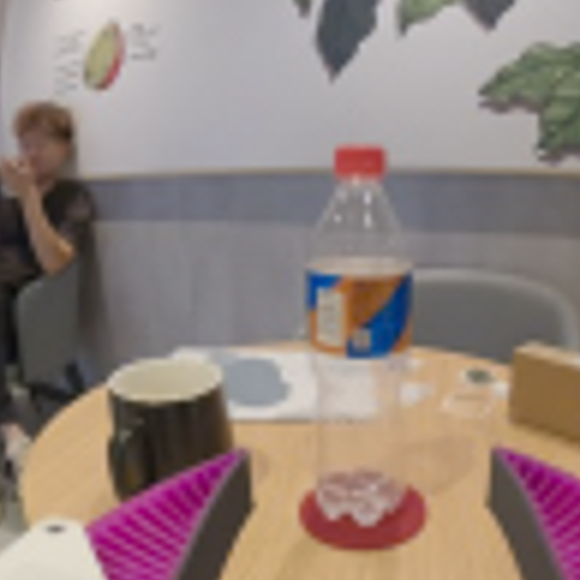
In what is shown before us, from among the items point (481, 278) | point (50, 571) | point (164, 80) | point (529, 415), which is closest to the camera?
point (50, 571)

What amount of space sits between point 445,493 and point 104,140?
5.919 ft

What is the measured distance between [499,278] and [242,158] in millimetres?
846

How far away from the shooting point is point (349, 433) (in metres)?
0.314

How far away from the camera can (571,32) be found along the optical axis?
3.544ft

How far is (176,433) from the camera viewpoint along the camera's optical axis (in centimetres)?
34.1

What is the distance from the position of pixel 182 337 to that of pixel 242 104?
84.2 cm

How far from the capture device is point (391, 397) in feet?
1.014

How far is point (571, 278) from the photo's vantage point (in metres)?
1.261

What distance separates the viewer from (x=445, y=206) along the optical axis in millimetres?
1367

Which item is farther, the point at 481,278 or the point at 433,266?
the point at 433,266

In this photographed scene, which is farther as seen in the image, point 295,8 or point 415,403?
point 295,8

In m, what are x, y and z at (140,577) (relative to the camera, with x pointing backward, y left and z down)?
(-0.098, 0.035, 0.062)

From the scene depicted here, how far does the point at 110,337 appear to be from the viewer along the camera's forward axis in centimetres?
204.2

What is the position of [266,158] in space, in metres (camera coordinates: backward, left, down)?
(-1.538, 0.078, -0.391)

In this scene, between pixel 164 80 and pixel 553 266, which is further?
pixel 164 80

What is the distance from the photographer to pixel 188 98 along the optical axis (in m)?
1.615

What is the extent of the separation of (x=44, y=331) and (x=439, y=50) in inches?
62.87

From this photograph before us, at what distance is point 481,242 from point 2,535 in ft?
5.553

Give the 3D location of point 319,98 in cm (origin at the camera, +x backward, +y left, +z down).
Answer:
(-142.1, -7.5, -54.3)

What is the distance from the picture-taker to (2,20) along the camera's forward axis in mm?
2026

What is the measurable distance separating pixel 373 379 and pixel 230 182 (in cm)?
141.4

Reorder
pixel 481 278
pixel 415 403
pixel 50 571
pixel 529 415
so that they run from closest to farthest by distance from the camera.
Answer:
1. pixel 50 571
2. pixel 529 415
3. pixel 415 403
4. pixel 481 278
